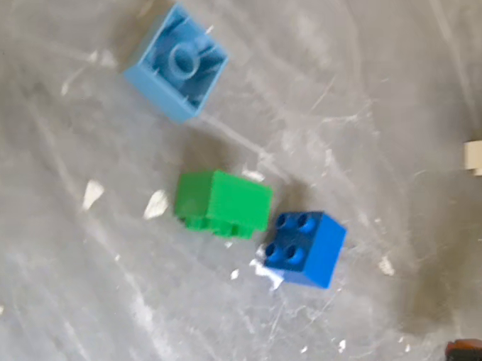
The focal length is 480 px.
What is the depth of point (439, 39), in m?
0.34
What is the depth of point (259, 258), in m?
0.25
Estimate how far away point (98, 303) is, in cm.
20.2
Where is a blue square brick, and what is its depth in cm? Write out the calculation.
Location: (177, 63)
Opposite edges: (149, 99), (206, 34)
Size in the image = √((206 − 149)² + (99 − 34)²) = 86 px
True size ≈ 3.6 cm
Depth = focal length × true size ÷ size in the image = 480 × 3.6 ÷ 86 = 20.1 cm
